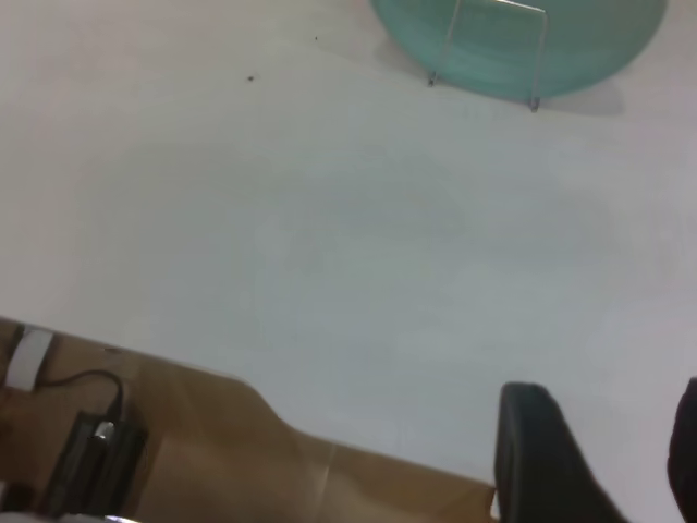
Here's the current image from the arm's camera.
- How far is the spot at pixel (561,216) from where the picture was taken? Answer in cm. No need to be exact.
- 50 centimeters
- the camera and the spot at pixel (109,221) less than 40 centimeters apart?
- nope
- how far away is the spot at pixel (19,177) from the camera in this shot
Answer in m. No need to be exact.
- 0.54 meters
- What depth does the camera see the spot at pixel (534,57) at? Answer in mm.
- 523 millimeters
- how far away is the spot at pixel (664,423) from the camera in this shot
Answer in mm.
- 441 millimeters
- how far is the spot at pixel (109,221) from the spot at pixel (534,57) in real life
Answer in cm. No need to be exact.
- 36 centimeters
